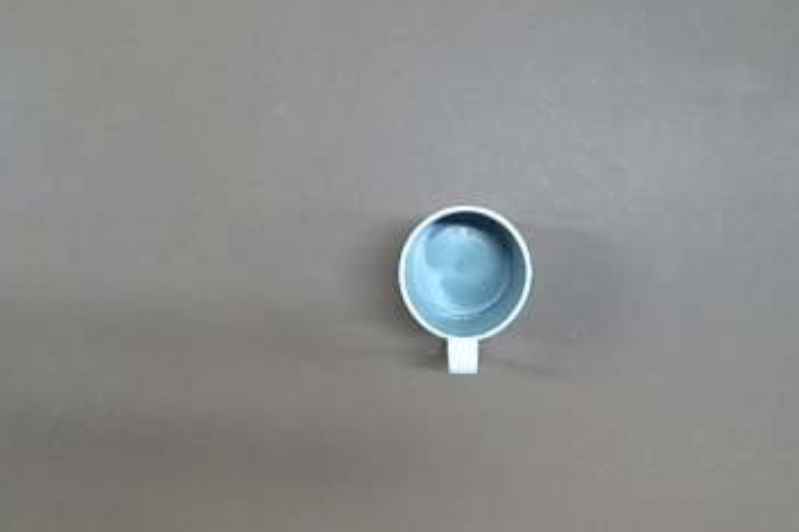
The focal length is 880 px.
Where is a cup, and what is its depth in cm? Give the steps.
Position in the image: (462, 259)
Edge pixels: (425, 328), (504, 220)
Span in pixels = √((504 − 425)² + (328 − 220)²) = 134 px
True span ≈ 8.9 cm
Distance from the camera = focal length × true span / span in pixels = 880 × 8.9 / 134 = 58.4 cm
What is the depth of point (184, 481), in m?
0.67
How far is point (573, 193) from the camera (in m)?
0.63
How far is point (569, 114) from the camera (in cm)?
61.9
